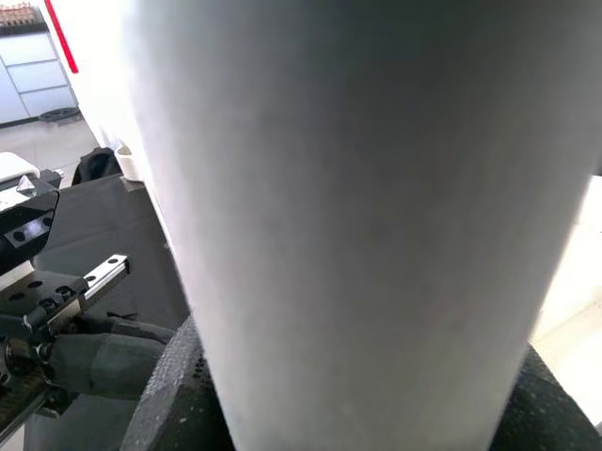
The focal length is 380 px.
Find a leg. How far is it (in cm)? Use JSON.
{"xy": [357, 187], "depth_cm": 4.6}
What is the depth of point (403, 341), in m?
0.05
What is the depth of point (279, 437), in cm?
6.3
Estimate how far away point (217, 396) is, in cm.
6.5
